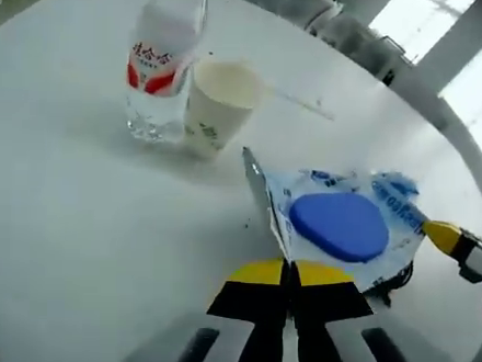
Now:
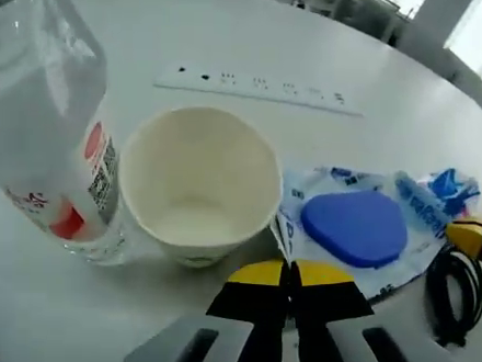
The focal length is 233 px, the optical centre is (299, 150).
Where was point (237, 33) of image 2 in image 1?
[254, 40]
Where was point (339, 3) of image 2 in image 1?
[347, 37]
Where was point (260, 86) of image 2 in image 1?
[264, 79]
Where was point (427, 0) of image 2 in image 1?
[433, 49]
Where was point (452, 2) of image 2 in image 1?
[456, 55]
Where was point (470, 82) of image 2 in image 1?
[456, 132]
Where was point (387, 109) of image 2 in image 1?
[358, 122]
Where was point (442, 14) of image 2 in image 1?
[443, 65]
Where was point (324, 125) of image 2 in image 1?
[303, 115]
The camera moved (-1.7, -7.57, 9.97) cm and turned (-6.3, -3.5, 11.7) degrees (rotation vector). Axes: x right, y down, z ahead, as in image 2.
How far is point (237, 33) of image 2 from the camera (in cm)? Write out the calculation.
Same point in image 1: (254, 40)
Lens distortion: too large to triangulate
Estimated depth ≈ 39.4 cm
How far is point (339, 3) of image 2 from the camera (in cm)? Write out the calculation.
Same point in image 1: (347, 37)
Lens distortion: too large to triangulate
Estimated depth ≈ 149.5 cm
